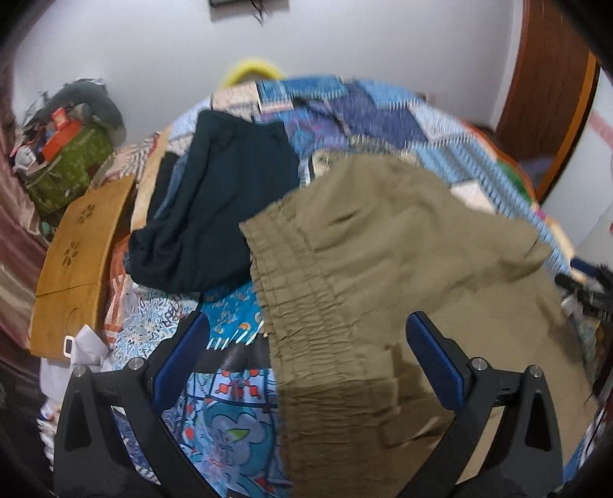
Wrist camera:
The spot at pixel <172, 179> appears at a camera distance of 33.2 cm.
In terms of distance to the camera, between the spot at pixel <168, 314> and the spot at pixel <380, 349> the larger belongs to the spot at pixel <168, 314>.
In camera coordinates, the spot at pixel <214, 185> has a depth of 32.5 cm.
Relative to the camera, the spot at pixel <172, 148> sits at a depth of 45.8 cm.
Of the spot at pixel <157, 226> and the spot at pixel <302, 407>, the more remote from the camera is the spot at pixel <157, 226>.
